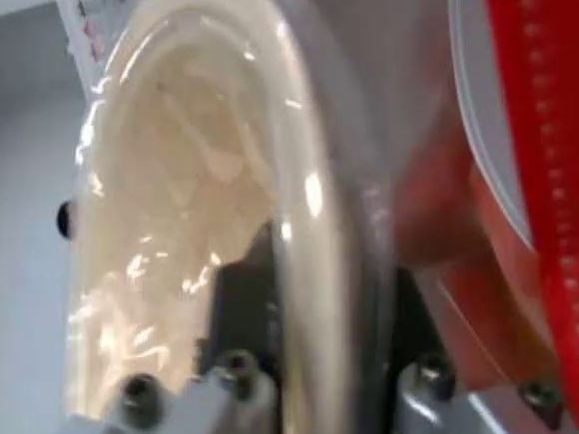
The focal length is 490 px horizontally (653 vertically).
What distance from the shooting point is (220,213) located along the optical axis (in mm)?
174

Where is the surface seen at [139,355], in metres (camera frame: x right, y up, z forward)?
(-0.057, -0.039, 0.178)

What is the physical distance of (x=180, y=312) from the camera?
179 millimetres

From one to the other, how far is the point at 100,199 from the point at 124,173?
0.50 inches

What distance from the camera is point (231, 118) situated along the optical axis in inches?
6.16

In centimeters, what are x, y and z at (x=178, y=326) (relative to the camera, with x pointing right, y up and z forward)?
(-4.2, -3.1, 17.9)

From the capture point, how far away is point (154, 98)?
16.4 centimetres

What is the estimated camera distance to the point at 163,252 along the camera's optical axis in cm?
18.1

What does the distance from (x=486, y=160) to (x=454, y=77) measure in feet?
0.173

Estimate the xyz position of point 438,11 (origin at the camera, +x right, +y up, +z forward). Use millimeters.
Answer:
(96, 99, 328)

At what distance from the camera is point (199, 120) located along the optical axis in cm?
16.3

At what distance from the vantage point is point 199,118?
0.163m

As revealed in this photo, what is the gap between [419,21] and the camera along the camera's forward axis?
32.8 cm

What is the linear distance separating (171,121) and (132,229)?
0.037 m

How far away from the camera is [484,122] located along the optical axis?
0.320m
